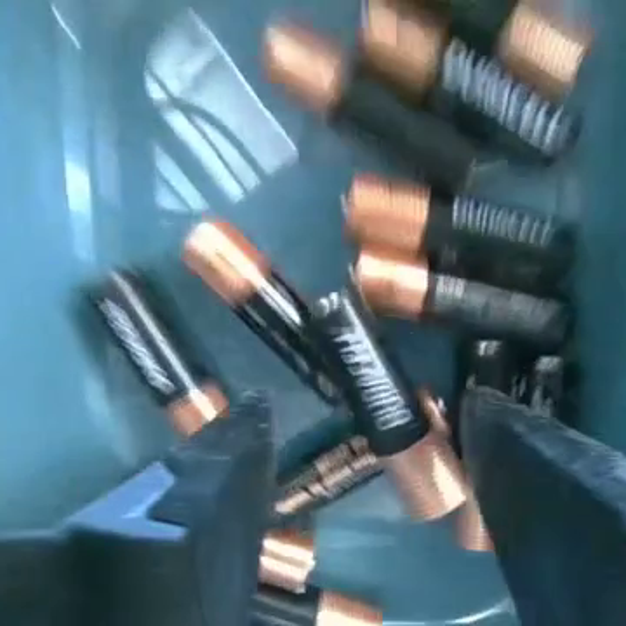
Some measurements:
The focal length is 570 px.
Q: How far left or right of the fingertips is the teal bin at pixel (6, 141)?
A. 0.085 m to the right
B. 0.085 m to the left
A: B
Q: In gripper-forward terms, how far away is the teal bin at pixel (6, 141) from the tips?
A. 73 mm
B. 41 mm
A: B
